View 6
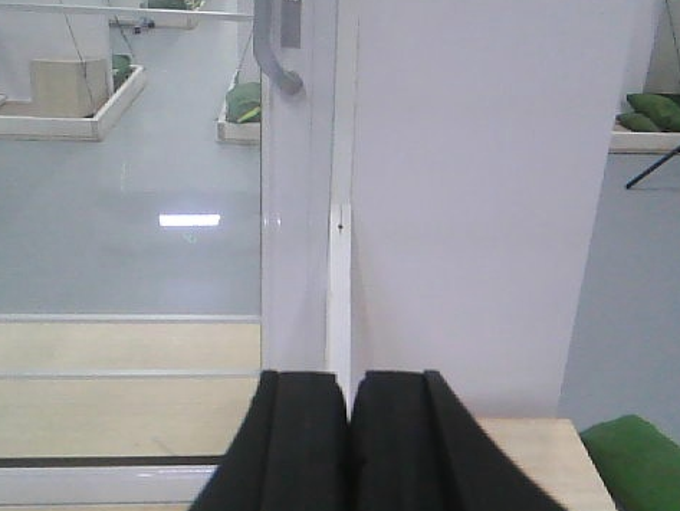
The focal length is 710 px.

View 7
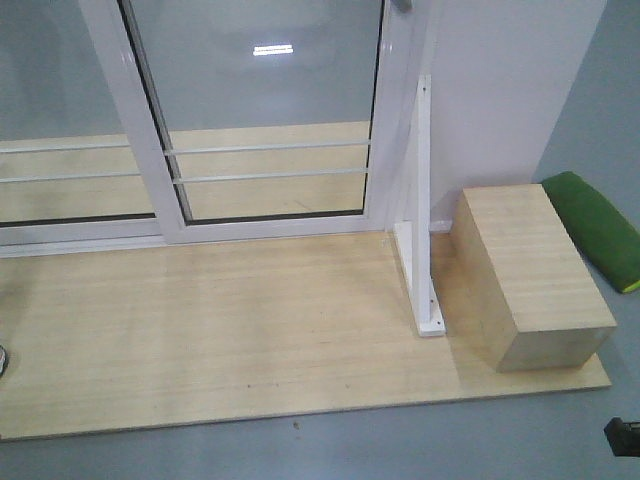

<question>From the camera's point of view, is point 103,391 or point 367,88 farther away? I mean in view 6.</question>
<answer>Point 103,391</answer>
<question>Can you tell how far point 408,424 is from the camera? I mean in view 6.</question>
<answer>9.8 cm</answer>
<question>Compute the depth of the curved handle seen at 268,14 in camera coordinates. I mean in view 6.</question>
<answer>92.1 cm</answer>
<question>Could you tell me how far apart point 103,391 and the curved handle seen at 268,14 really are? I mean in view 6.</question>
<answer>70.0 cm</answer>
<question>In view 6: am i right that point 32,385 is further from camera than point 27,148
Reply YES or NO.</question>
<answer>YES</answer>
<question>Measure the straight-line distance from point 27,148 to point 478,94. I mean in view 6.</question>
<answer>66.0 cm</answer>
